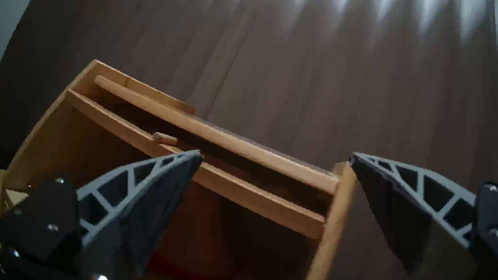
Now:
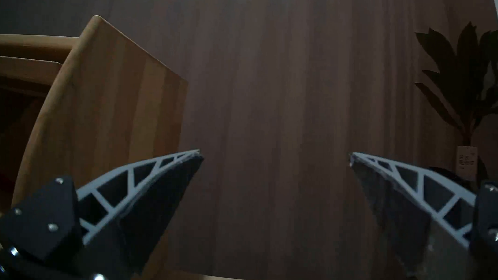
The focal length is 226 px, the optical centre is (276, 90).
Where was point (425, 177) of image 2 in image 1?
on the gripper
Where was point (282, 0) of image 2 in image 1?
[409, 65]
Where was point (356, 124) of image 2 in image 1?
hidden
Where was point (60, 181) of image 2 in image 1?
on the gripper
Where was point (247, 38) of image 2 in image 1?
[367, 99]
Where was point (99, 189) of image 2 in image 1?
on the gripper
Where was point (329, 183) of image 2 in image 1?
hidden
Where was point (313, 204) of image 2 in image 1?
out of view
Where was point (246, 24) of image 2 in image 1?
[367, 85]
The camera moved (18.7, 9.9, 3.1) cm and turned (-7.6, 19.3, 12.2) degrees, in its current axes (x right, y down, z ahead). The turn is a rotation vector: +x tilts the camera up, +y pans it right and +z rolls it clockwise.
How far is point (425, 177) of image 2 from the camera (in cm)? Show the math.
Match in image 1: it moves with the camera, so can't triangulate
Depth by eye ≈ 7.2 cm
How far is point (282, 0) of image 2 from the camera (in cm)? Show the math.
Match in image 1: (409, 65)
Lens distortion: too large to triangulate
Depth by eye ≈ 115.0 cm
